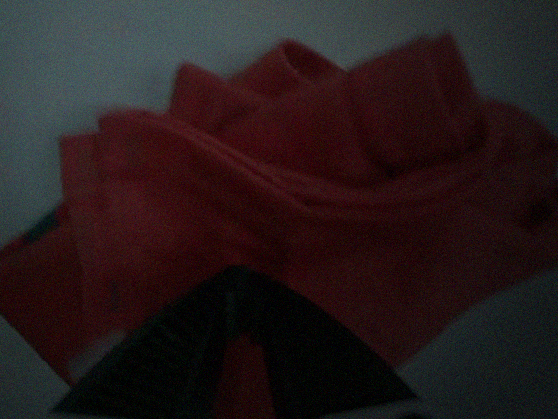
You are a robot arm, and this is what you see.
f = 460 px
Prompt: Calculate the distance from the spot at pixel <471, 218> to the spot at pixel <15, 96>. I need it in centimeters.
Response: 14.7

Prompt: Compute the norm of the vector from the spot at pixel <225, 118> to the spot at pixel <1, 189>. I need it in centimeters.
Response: 8.8

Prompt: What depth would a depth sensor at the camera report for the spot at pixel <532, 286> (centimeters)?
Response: 17.2

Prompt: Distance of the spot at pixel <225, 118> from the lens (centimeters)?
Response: 13.1

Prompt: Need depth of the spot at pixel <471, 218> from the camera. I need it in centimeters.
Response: 12.9

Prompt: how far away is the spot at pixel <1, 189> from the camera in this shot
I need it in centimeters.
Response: 15.8

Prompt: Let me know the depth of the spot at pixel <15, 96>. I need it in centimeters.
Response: 15.0

